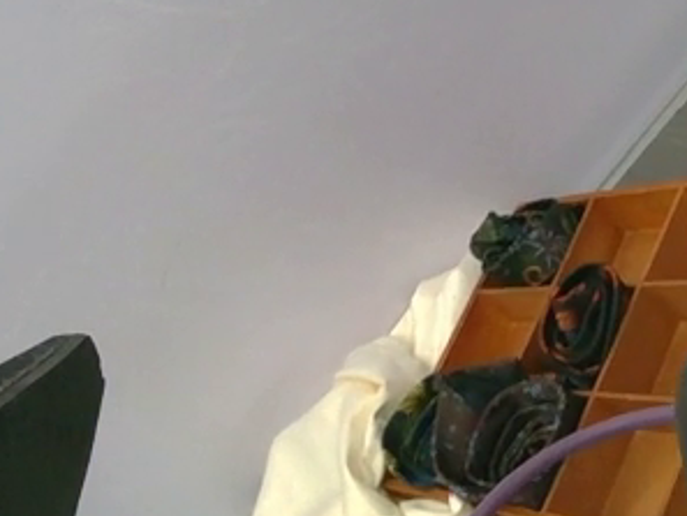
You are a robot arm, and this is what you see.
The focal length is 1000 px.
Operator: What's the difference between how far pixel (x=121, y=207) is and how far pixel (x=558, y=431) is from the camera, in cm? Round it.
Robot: 19 cm
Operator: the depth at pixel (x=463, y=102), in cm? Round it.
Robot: 87 cm
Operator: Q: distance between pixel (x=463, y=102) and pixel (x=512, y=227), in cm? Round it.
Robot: 15 cm
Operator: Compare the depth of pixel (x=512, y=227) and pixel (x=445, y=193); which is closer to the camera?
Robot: pixel (x=512, y=227)
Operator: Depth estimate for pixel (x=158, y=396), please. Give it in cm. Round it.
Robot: 87 cm
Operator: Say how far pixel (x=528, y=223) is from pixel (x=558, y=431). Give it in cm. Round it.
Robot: 20 cm
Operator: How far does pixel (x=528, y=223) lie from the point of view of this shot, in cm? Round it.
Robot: 76 cm
